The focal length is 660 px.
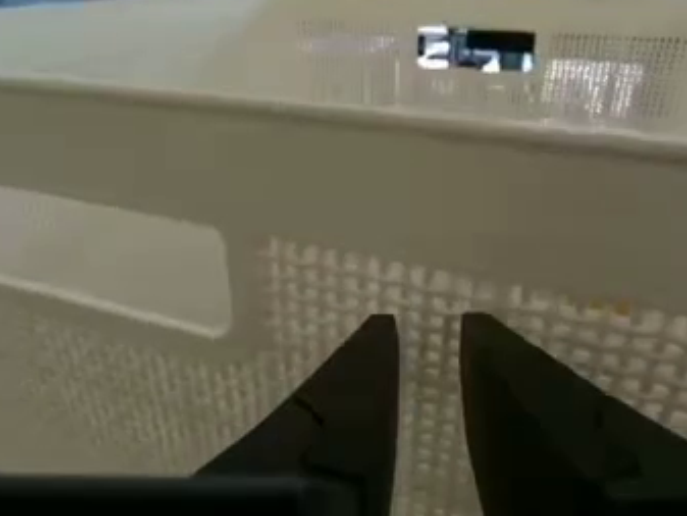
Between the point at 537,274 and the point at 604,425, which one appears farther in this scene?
the point at 537,274

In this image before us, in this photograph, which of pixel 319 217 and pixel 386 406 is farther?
pixel 319 217

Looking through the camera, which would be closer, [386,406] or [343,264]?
[386,406]

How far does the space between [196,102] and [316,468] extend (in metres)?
0.072

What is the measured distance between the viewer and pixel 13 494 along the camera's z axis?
3.6 cm

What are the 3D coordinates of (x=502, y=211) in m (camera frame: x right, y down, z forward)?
(0.024, -0.007, 0.100)

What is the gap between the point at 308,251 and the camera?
0.119 meters

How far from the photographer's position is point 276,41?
0.370 m

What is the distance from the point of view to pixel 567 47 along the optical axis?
32.0cm

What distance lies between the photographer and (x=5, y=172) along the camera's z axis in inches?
5.49

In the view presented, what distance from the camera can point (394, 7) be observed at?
35.2cm

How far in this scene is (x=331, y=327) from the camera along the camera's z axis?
0.409 feet

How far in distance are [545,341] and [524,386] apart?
3.3cm

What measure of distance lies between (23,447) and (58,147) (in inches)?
3.85

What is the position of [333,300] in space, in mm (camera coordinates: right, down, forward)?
(-2, 8, 122)

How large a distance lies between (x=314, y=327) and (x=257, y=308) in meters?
0.012

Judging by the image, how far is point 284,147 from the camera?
0.110 metres

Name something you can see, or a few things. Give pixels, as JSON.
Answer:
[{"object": "handle cut-out", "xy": [90, 245]}]
